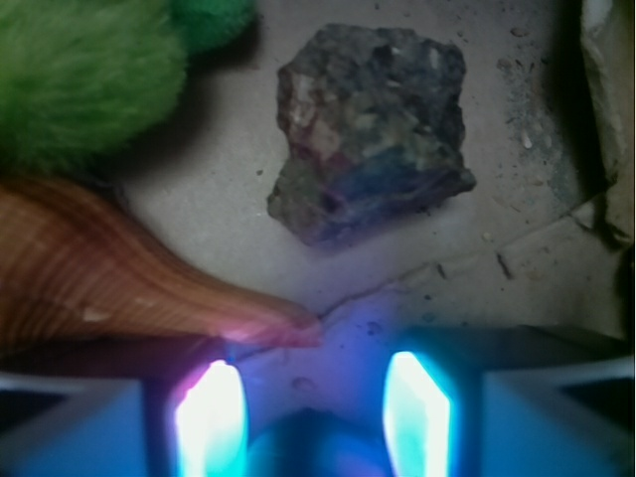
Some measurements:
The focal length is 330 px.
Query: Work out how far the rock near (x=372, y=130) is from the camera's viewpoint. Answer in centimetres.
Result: In this image, the depth of the rock near (x=372, y=130) is roughly 3.7 cm.
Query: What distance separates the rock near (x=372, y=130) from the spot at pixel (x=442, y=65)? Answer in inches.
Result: Going straight from the rock near (x=372, y=130) to the spot at pixel (x=442, y=65) covers 0.8 in.
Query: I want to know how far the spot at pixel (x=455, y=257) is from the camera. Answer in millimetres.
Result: Along the camera's viewing axis, the spot at pixel (x=455, y=257) is 68 mm out.
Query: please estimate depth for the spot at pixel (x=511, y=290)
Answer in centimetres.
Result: In this image, the depth of the spot at pixel (x=511, y=290) is roughly 6.9 cm.
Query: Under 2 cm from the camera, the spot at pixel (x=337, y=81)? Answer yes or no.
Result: No.
